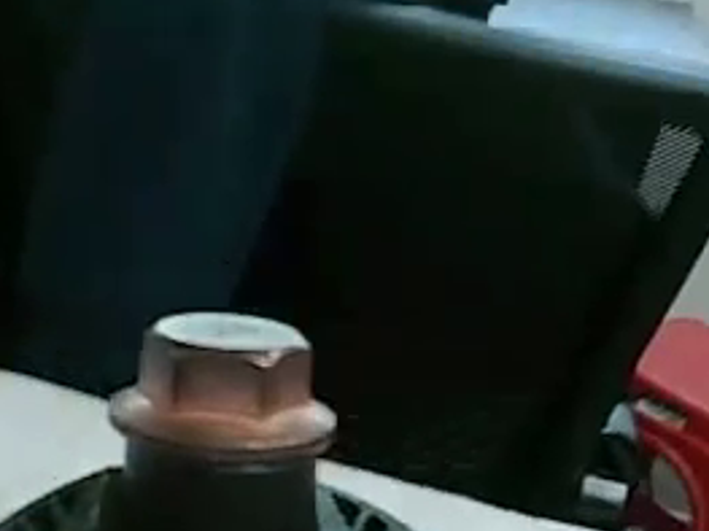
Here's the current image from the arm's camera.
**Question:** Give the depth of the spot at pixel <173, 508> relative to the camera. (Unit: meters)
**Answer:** Depth: 0.117m.

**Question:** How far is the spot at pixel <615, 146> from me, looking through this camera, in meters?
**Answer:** I'd estimate 0.788m.

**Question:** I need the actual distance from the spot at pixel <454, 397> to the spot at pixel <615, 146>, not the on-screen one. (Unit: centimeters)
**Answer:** Looks like 23.0cm.

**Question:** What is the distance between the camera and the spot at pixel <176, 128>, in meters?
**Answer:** 0.705m.

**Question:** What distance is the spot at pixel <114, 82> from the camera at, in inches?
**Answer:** Close to 27.7in.

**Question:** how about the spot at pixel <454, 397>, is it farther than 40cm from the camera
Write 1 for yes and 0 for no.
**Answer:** 1

